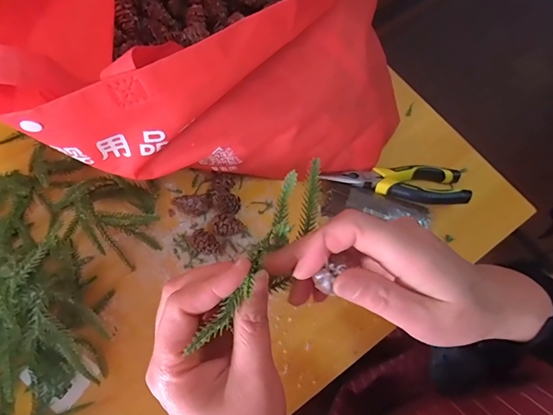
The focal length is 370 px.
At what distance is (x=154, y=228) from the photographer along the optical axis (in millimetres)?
392

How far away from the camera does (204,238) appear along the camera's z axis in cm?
37.0

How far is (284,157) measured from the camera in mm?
354

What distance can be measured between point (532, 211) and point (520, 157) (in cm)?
57.8

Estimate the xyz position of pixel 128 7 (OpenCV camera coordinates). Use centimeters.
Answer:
(-15.6, -21.0, 38.8)

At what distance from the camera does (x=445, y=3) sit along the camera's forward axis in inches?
28.07

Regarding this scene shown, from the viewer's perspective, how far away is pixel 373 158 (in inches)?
15.88

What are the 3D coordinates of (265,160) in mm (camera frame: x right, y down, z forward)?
(-11, -46, 356)

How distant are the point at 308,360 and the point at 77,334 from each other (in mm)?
215

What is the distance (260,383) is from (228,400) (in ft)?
0.058

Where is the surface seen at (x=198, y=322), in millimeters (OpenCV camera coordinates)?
(-38, 57, 183)

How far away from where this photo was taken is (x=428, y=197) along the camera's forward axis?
1.253ft

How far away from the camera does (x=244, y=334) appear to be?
0.186m

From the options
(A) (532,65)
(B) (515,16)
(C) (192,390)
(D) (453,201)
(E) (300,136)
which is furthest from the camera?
(A) (532,65)

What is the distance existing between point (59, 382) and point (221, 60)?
0.314 meters

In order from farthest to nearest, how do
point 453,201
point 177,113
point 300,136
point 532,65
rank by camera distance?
1. point 532,65
2. point 453,201
3. point 300,136
4. point 177,113

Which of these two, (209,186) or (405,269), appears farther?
(209,186)

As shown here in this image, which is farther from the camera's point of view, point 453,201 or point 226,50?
point 453,201

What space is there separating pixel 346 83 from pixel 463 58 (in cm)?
59.0

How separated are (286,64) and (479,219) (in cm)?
29.0

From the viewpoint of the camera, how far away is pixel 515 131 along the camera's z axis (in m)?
0.829

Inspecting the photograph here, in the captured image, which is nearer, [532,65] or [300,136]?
[300,136]

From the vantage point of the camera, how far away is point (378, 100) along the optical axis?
0.375 metres
